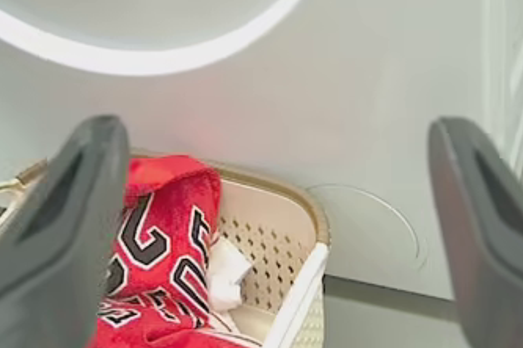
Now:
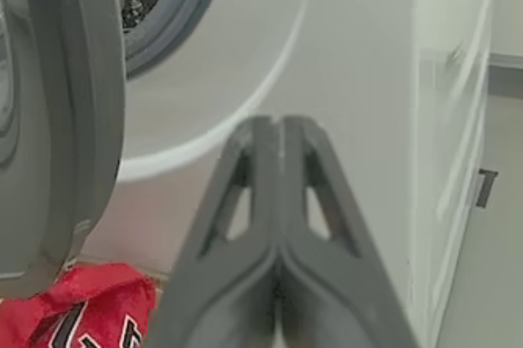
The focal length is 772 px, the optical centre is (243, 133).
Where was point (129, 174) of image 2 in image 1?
[184, 64]
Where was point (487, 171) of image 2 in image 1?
out of view
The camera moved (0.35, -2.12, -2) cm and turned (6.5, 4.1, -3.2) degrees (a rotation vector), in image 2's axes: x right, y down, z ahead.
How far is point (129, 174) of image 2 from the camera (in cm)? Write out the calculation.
In image 1: (184, 64)
Lens distortion: small
Without the rotation = (184, 64) rotated by (-6.5, -4.1, 3.2) degrees = (130, 147)
Parallax in y = 147 - 174 = -27 px
Pixels from centre = 147 - 133 = 14 px
Depth = (focal length × move down - pixels from centre × move ahead) / parallax = (772 × (-2.12) - 14 × (-2)) / (-27) = (-1636.64 - (-28)) / (-27) = -1608.64 / (-27) = 59.6 cm
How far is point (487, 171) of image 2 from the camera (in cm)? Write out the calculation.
In image 1: out of view, so can't triangulate
Depth by eye ≈ 100.7 cm
